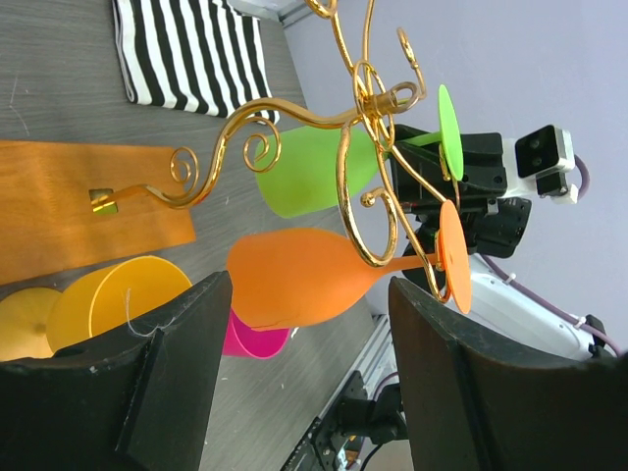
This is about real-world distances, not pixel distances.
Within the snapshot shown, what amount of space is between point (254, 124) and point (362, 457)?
0.658 m

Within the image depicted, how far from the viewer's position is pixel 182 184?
491mm

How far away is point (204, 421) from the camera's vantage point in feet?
0.374

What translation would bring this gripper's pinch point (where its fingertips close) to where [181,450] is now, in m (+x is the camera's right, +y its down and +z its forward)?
(-0.031, 0.036, -0.055)

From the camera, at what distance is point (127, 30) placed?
453 mm

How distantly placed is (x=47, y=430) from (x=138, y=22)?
0.541 meters

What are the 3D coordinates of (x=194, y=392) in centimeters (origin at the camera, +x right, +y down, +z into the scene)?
(-3.3, 4.2, 10.4)

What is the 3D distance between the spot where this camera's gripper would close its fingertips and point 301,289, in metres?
0.133

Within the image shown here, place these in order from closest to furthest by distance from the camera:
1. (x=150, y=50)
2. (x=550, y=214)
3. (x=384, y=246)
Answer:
(x=150, y=50) < (x=550, y=214) < (x=384, y=246)

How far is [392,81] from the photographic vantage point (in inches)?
30.23

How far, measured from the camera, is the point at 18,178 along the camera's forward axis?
1.080 ft

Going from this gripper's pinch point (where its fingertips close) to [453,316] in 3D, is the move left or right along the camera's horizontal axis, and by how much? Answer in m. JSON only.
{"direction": "right", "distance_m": 0.038}

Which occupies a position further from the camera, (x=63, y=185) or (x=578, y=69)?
(x=578, y=69)

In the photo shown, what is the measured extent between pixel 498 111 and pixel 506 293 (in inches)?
16.21

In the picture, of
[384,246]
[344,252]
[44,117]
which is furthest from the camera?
[384,246]

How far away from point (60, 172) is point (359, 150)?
0.920ft

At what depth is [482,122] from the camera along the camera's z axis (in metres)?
0.730

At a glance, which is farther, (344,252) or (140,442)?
(344,252)

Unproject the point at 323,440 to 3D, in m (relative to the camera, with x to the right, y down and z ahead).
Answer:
(0.015, 0.345, 0.647)

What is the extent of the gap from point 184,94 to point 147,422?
1.699 feet

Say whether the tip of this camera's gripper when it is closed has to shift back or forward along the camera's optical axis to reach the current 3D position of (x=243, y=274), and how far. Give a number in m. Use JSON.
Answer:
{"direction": "forward", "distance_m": 0.147}

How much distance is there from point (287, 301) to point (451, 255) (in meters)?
0.121

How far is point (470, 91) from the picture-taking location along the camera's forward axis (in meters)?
0.722

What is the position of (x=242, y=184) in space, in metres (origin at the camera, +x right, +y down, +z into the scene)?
(-0.112, -0.081, 0.602)

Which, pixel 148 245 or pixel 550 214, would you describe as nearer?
pixel 148 245

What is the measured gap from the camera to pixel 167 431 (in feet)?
0.279

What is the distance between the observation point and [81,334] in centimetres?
22.2
